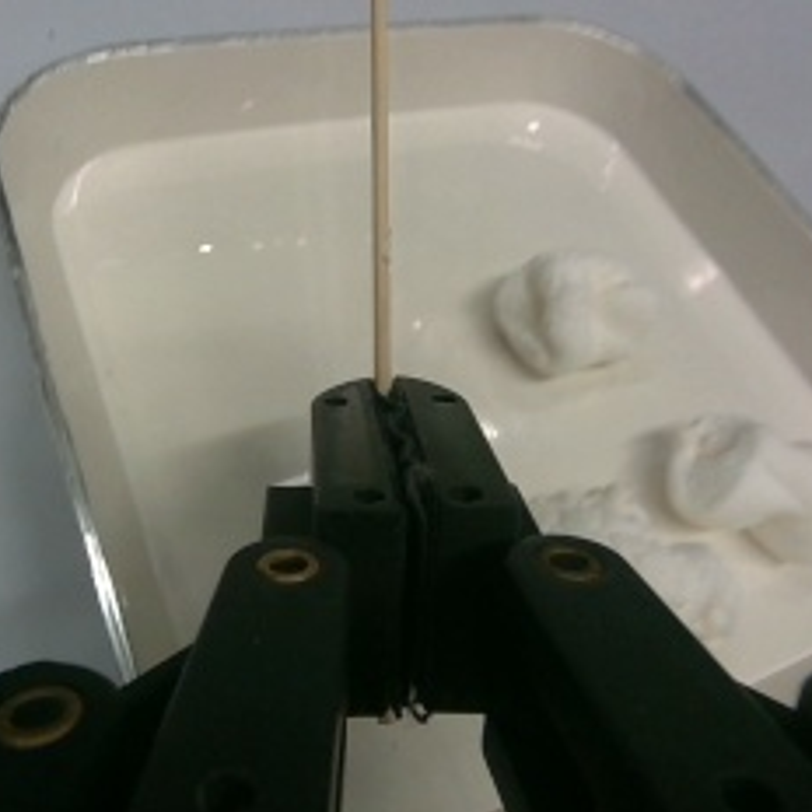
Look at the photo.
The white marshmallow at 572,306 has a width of 27 mm.
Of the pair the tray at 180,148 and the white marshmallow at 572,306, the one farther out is the tray.
